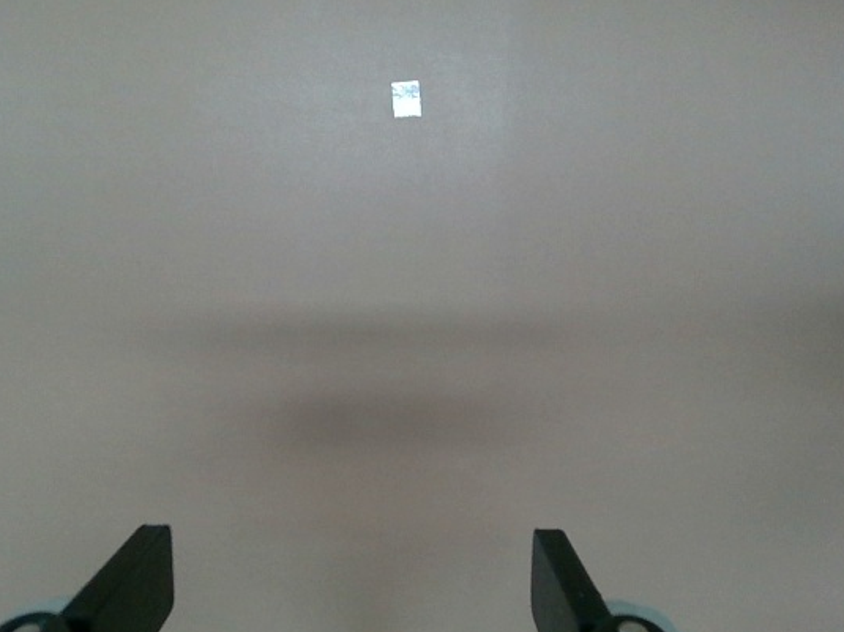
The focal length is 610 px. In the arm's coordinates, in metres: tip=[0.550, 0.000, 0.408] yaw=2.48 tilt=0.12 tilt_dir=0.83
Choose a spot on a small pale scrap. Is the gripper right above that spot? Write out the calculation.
Small pale scrap: pixel (407, 104)
Spot straight below the gripper: (385, 282)
Error right in the picture ≈ 0.024 m
Error up in the picture ≈ 0.158 m
Picture right, in the arm's axes = (cos(yaw), sin(yaw)) = (cos(2.48), sin(2.48)) = (-0.789, 0.614)
Picture up, in the arm's axes = (-sin(yaw), cos(yaw)) = (-0.614, -0.789)
Move = error right · picture right + error up · picture up = 0.024 · (-0.789, 0.614) + 0.158 · (-0.614, -0.789) = (-0.116, -0.110) m
New position = tip + move = (0.550, 0.000) + (-0.116, -0.110) = (0.434, -0.110) m
Length of the move = √((-0.116)² + (-0.110)²) = 0.160 m
Lined up (within 0.02 m)? 0.160 ≥ 0.02, so no
